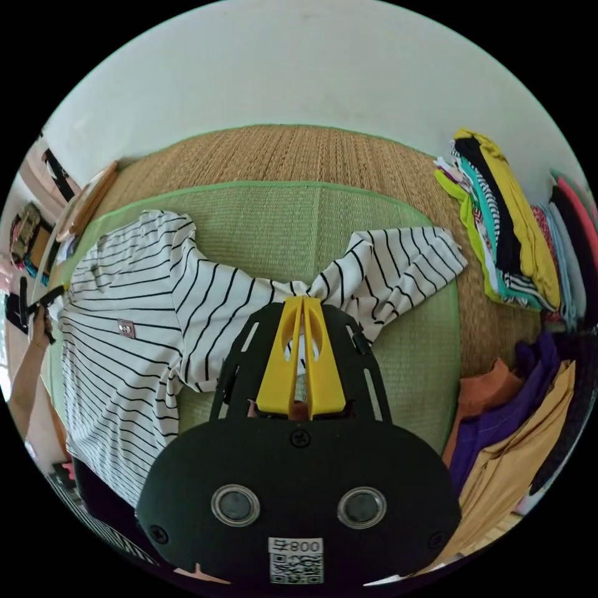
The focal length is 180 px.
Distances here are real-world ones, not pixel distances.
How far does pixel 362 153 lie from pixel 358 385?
0.474 m

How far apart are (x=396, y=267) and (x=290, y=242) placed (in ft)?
0.517

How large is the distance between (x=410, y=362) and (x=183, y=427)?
0.325 metres

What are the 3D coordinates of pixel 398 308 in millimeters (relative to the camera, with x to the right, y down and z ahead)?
(123, 6, 206)

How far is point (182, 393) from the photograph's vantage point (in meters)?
0.193

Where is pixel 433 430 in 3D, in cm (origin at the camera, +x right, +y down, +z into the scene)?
(18.7, 17.9, 16.7)

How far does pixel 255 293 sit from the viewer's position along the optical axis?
0.210m

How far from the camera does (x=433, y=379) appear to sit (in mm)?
188

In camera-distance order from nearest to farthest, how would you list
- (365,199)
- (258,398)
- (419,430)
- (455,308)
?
1. (258,398)
2. (419,430)
3. (455,308)
4. (365,199)

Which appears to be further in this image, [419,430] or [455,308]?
[455,308]

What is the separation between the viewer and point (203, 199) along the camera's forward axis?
275mm

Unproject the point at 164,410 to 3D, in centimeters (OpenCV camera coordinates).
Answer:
(-19.7, 15.0, 17.5)

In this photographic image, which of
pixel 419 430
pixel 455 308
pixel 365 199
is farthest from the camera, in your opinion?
pixel 365 199

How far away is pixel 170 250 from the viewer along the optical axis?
23.7 cm

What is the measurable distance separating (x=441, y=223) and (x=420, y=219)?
60 millimetres

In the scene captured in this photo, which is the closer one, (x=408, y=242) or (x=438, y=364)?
(x=438, y=364)

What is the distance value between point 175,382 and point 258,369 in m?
0.206

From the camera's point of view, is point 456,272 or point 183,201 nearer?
point 456,272

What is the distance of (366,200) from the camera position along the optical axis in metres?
0.263

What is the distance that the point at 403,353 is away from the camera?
199 mm

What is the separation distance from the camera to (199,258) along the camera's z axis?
22.3 cm

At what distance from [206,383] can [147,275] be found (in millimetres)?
211

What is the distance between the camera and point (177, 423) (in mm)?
177
